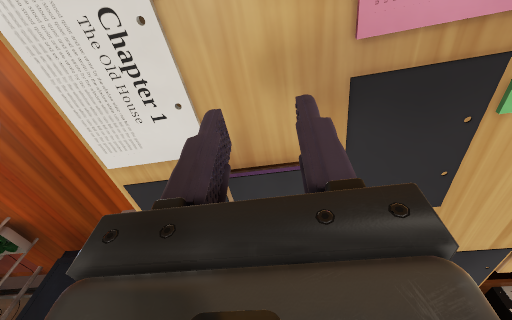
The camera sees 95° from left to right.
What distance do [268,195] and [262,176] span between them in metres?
0.036

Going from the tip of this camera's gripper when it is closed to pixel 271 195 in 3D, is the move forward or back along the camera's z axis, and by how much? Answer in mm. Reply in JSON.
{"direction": "forward", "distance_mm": 169}

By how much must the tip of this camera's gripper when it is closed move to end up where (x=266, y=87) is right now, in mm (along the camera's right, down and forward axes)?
(7, -49, 88)

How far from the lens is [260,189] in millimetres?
313

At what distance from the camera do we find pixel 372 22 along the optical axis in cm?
19.7

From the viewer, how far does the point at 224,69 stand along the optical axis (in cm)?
22.9

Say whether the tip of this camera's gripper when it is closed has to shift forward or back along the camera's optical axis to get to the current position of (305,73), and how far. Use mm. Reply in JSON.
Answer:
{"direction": "forward", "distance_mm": 78}

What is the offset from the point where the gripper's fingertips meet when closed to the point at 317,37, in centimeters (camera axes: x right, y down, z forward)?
(5.1, -8.4, 5.8)

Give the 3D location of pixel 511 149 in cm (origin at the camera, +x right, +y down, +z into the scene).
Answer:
(30.2, -1.2, 28.0)

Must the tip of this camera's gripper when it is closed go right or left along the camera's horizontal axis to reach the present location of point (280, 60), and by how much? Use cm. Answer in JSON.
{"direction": "right", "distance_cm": 2.0}

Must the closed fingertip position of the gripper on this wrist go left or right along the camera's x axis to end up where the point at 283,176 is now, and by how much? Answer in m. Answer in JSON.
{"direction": "right", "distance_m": 0.031}

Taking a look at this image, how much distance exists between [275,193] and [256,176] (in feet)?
0.131

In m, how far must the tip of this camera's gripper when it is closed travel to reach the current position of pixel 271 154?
0.144

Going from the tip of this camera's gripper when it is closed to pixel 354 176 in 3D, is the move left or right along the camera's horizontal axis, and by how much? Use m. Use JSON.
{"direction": "right", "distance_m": 0.031}

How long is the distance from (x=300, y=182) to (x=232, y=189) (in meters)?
0.089

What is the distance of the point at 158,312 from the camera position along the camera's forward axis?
0.049m

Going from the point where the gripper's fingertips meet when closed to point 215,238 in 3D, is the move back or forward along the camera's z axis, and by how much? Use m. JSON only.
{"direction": "back", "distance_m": 0.090}

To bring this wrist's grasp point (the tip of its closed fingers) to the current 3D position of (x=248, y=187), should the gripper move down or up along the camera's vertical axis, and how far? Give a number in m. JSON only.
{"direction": "down", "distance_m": 0.060}

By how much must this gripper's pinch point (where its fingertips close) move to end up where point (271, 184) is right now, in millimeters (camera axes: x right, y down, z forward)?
(17, 56, 155)

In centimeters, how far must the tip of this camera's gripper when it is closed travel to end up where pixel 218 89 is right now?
11.0
